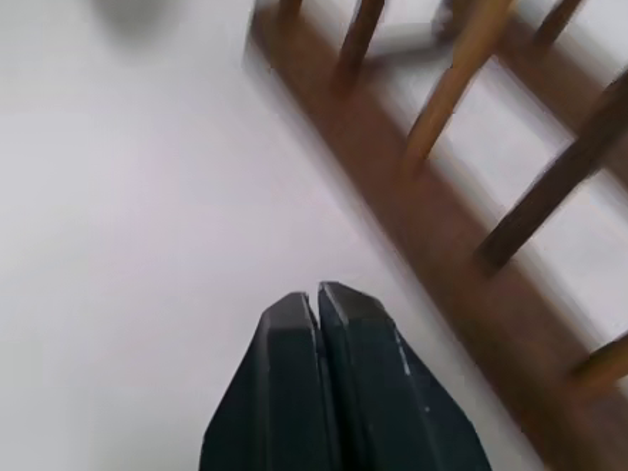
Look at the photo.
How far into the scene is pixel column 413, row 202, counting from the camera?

Estimated at 0.151 m.

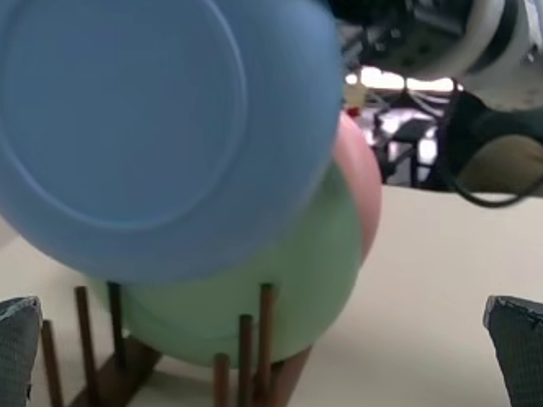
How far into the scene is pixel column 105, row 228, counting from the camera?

Estimated at 0.226 m.

